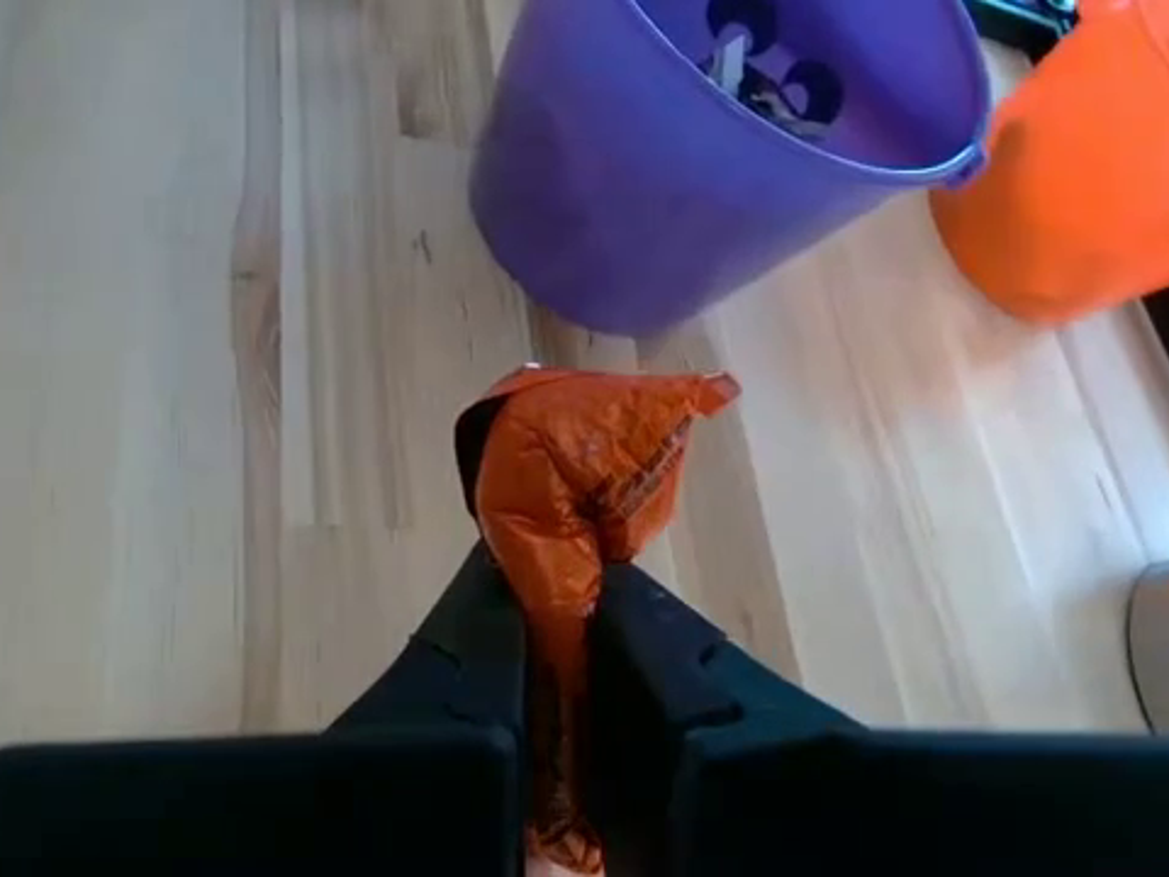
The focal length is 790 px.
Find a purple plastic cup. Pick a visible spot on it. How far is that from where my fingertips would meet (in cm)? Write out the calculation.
Where the fingertips would meet: at (564, 576), depth: about 10.9 cm
Purple plastic cup: at (646, 193), depth: about 22.5 cm
Ahead = object depth - fingertip depth = 22.5 - 10.9 = 11.6 cm
Right of the fingertips: about 3.5 cm
Down from the fingertips: about -8.9 cm
Straight-line distance = sqrt(ahead^2 + right^2 + down^2) = sqrt(11.6^2 + 3.5^2 + (-8.9)^2) = 15.0 cm
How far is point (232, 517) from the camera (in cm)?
22.3
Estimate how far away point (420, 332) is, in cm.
27.0
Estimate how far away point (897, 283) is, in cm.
38.2
